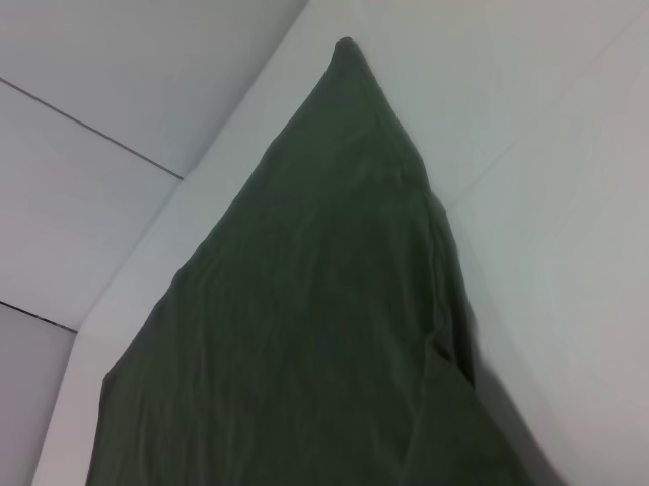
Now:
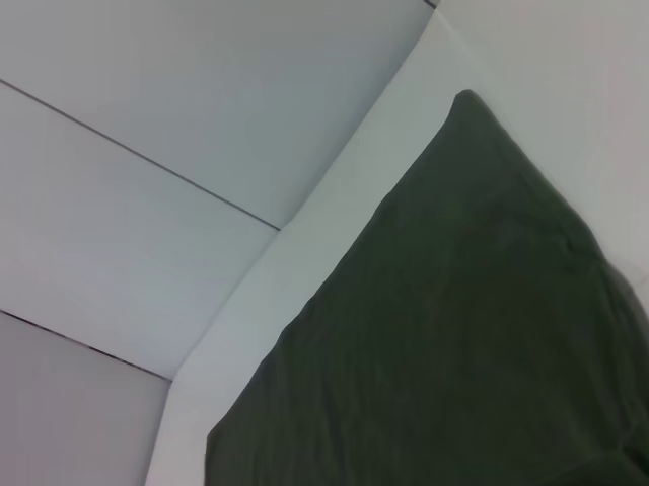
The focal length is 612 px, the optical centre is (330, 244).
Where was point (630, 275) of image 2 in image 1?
[445, 200]
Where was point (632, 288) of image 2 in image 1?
[445, 210]
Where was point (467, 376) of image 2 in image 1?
[317, 298]
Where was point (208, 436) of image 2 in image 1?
[104, 378]
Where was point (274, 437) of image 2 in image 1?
[160, 372]
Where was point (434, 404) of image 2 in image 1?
[289, 325]
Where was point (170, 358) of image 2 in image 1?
[75, 309]
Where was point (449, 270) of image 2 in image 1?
[315, 206]
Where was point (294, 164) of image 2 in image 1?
[195, 111]
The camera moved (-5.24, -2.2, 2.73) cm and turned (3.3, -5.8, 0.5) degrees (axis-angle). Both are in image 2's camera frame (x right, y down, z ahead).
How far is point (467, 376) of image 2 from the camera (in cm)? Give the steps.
Same point in image 1: (317, 298)
Lens distortion: small
Corrected for the turn = (317, 298) rotated by (-3.3, 5.8, -0.5) degrees = (380, 334)
Disparity in x = 380 - 467 = -87 px
Pixels from centre = 380 - 330 = 50 px
Depth = (focal length · move right - pixels from centre · move ahead) / disparity = (612 · (-5.24) - 50 · 2.73) / (-87) = (-3206.88 - 136.5) / (-87) = -3343.38 / (-87) = 38.4 cm
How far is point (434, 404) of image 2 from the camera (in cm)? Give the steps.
Same point in image 1: (289, 325)
Lens distortion: small
Corrected for the turn = (289, 325) rotated by (-3.3, 5.8, -0.5) degrees = (352, 361)
Disparity in x = 352 - 434 = -82 px
Pixels from centre = 352 - 330 = 22 px
Depth = (focal length · move right - pixels from centre · move ahead) / disparity = (612 · (-5.24) - 22 · 2.73) / (-82) = (-3206.88 - 60.06) / (-82) = -3266.94 / (-82) = 39.8 cm
